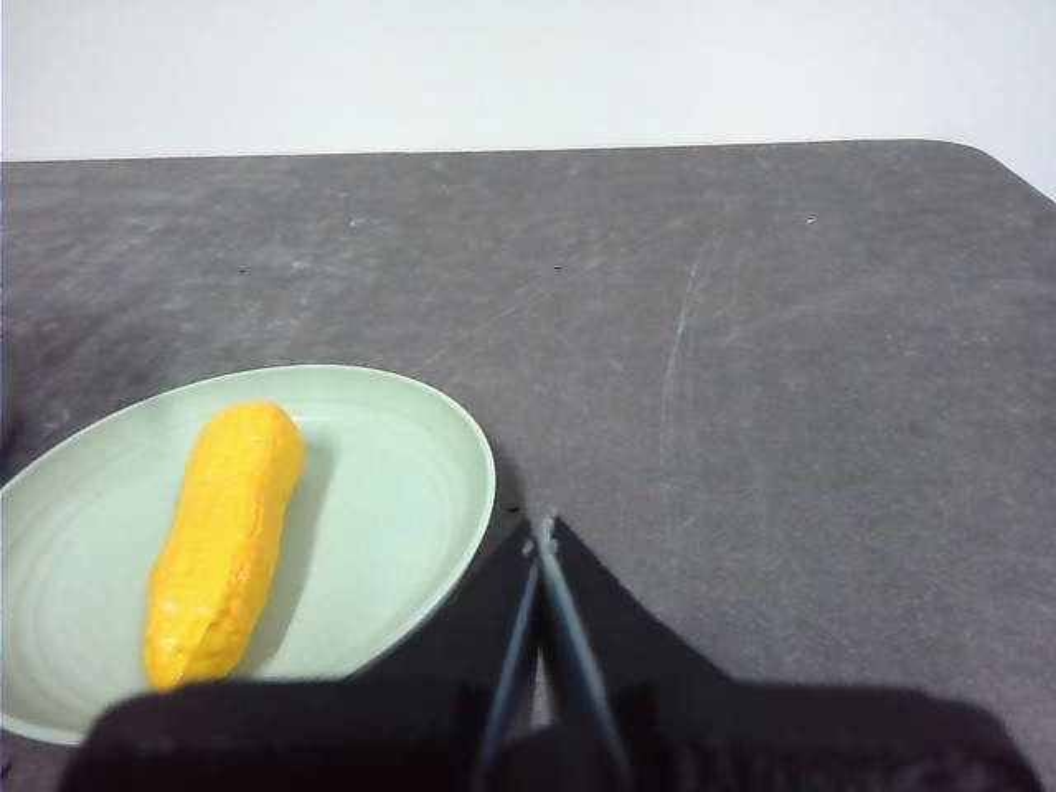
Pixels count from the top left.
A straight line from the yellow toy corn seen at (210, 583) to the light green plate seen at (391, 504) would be 9 centimeters long.
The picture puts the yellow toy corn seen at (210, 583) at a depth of 24 centimeters.
